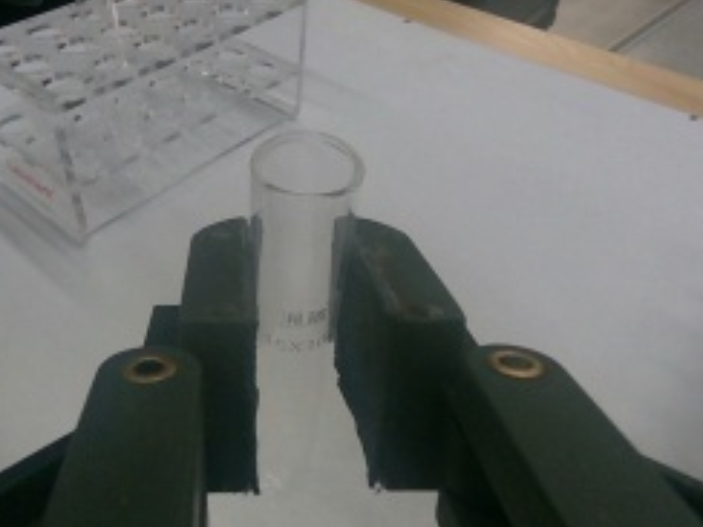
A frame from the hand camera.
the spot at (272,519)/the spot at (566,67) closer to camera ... spot at (272,519)
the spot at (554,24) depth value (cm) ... 223.9
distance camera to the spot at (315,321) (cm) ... 9.1
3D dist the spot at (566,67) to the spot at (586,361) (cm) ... 29.8
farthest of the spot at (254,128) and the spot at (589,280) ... spot at (254,128)
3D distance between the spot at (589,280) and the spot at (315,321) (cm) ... 22.5
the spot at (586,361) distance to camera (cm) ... 25.5
